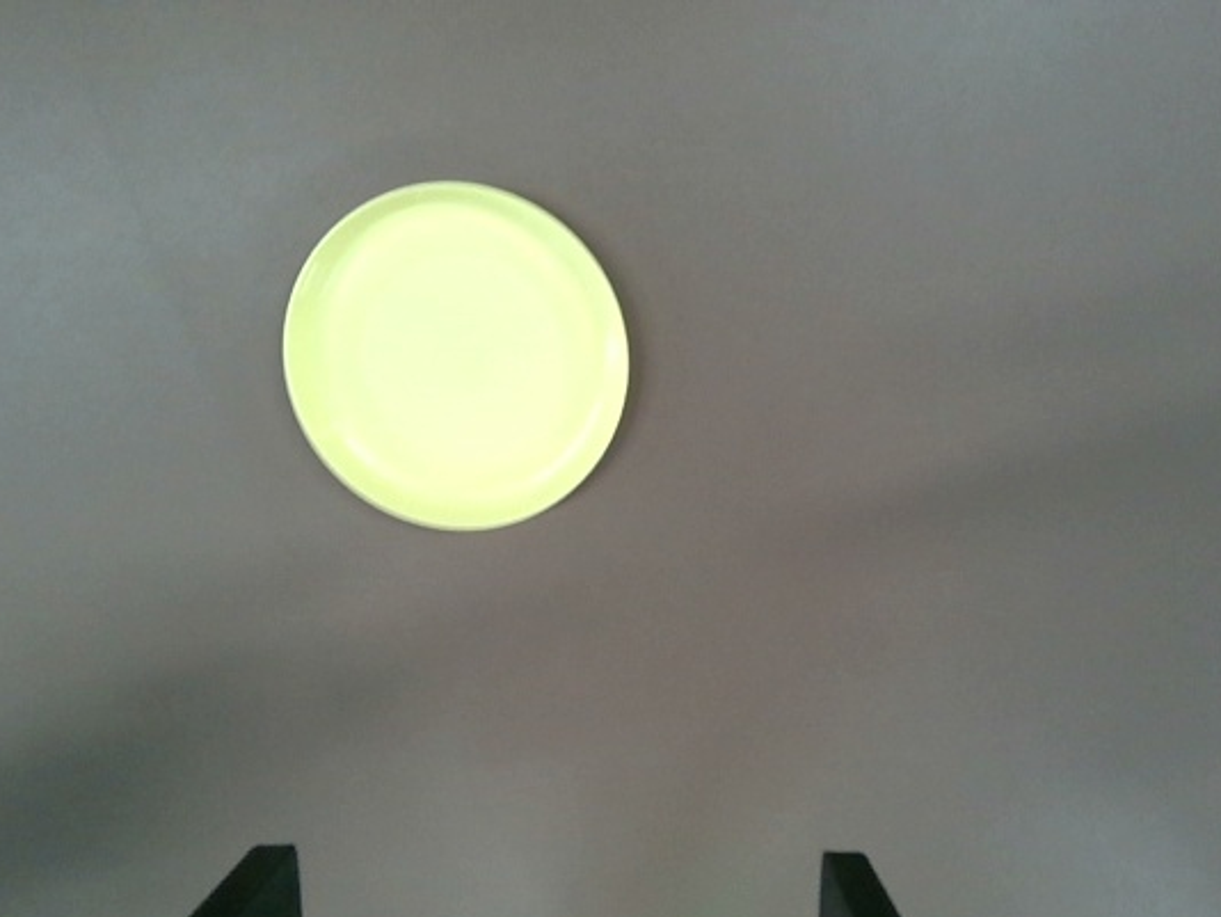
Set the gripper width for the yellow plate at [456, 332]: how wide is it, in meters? Something like 0.184 meters.
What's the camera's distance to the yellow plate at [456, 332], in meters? 0.485 meters or so.
